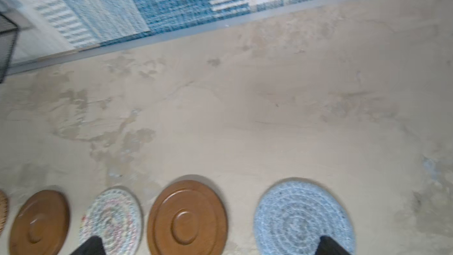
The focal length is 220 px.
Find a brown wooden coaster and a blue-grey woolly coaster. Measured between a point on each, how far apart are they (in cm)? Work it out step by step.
Brown wooden coaster: at (186, 225), depth ≈ 28.7 cm
Blue-grey woolly coaster: at (298, 214), depth ≈ 26.0 cm
Gap in the image plane ≈ 13.9 cm
Depth gap = 28.7 − 26.0 = 2.7 cm
Straight-line distance = √(gap in the image plane² + depth gap²) = √(13.9² + 2.7²) = 14.2 cm
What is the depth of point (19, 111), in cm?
48.2
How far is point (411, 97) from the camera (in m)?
0.273
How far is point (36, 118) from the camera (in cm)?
45.7
